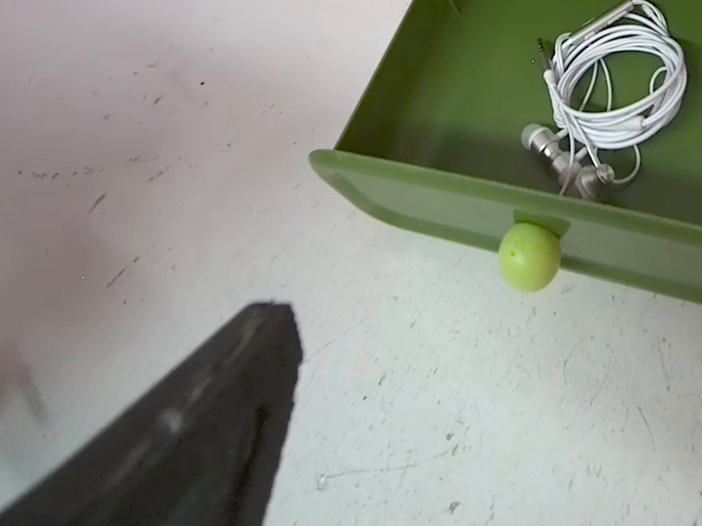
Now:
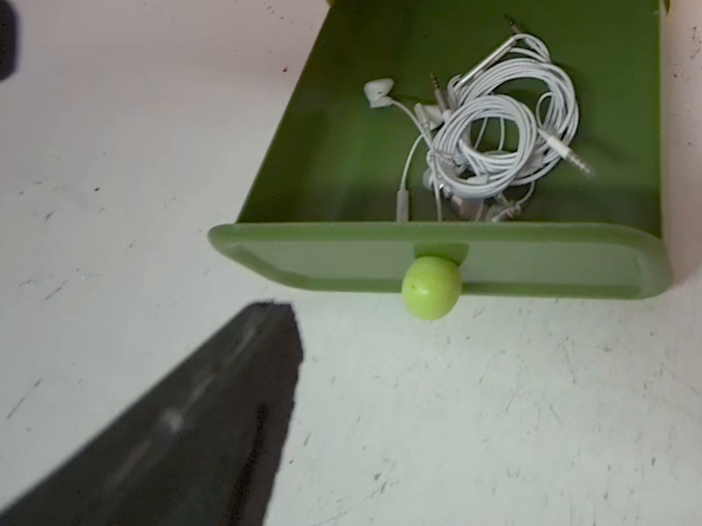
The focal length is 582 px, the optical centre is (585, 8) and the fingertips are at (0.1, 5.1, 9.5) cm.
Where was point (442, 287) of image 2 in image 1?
[541, 259]
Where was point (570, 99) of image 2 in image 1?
[681, 78]
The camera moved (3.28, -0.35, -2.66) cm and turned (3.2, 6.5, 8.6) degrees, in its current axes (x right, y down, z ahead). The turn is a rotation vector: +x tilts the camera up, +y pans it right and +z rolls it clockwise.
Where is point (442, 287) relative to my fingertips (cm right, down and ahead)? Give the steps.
In image 1: (541, 259)
Lens distortion: small
Without the rotation = (541, 259) rotated by (-3.2, -6.5, -8.6) degrees = (514, 311)
Parallax in x = 514 − 442 = 72 px
Pixels from centre = 514 − 585 = -71 px
Depth = (focal length × move right − pixels from centre × move ahead) ÷ parallax = (582 × 3.28 − (-71) × (-2.66)) ÷ 72 = (1908.96 − 188.86) ÷ 72 = 1720.1 ÷ 72 = 23.9 cm
Right of the camera ≈ -5.9 cm
Down from the camera ≈ 10.7 cm
From the fingertips = (right, down, depth) − fingertips = (-5.9, 10.7, 23.9) − (0.1, 5.1, 9.5) = (-6.0, 5.6, 14.4) cm
Between the fingers? no
